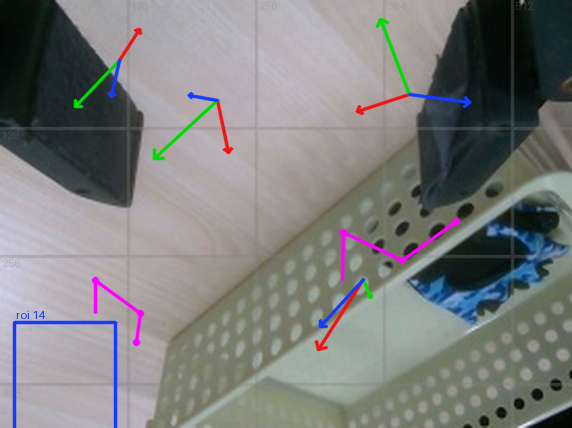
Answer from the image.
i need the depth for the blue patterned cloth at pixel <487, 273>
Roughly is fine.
29 centimeters.
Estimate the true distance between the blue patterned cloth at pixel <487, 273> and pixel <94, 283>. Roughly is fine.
25 centimeters.
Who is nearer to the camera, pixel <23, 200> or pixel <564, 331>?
Pixel <23, 200>.
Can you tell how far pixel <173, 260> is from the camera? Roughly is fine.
29 centimeters.
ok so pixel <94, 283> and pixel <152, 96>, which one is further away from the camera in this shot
Pixel <94, 283>.
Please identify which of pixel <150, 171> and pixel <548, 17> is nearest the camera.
Pixel <548, 17>.
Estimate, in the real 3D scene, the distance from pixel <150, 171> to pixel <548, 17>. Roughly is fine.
22 centimeters.
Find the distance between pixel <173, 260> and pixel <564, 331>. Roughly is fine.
28 centimeters.
